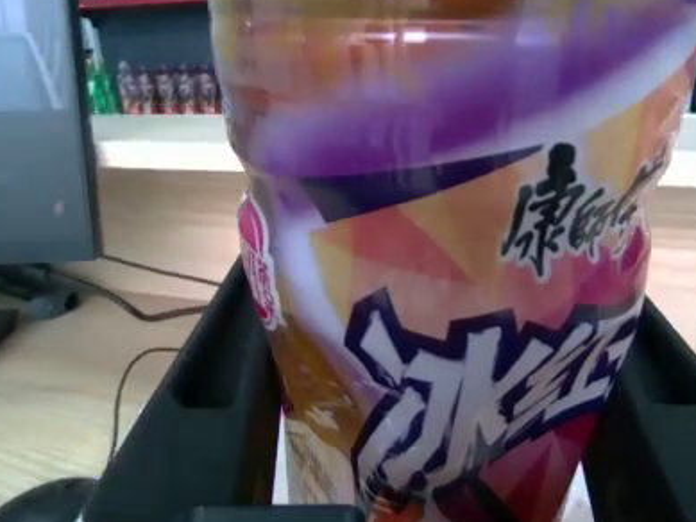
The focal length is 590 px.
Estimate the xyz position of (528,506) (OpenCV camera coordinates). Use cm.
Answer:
(2.7, 3.7, 8.6)

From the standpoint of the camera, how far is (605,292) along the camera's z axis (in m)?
0.07

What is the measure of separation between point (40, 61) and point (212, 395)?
40.6 centimetres

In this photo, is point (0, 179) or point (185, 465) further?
point (0, 179)

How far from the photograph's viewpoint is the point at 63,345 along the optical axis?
1.717ft

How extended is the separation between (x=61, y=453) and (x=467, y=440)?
0.39 metres

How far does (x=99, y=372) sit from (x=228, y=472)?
45.3 centimetres

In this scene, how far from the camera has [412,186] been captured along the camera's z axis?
0.06 metres

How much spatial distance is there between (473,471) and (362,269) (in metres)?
0.04

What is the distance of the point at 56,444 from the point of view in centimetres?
39.9

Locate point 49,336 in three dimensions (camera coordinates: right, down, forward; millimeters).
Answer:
(-270, 69, 539)

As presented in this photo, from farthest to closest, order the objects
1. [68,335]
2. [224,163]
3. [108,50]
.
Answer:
[108,50], [68,335], [224,163]

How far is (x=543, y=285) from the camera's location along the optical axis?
66 millimetres

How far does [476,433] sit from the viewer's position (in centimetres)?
7.6

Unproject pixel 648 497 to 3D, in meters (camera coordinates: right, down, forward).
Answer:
(0.038, 0.030, 0.072)

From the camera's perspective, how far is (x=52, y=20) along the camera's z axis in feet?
1.33

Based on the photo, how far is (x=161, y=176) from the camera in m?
0.56

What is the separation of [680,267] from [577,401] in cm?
41.2

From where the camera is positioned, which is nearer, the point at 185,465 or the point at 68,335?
the point at 185,465

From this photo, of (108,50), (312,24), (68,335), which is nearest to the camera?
(312,24)

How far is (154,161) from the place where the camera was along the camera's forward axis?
16.38 inches

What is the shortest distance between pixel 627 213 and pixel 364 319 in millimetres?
33

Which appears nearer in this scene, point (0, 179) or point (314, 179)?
point (314, 179)
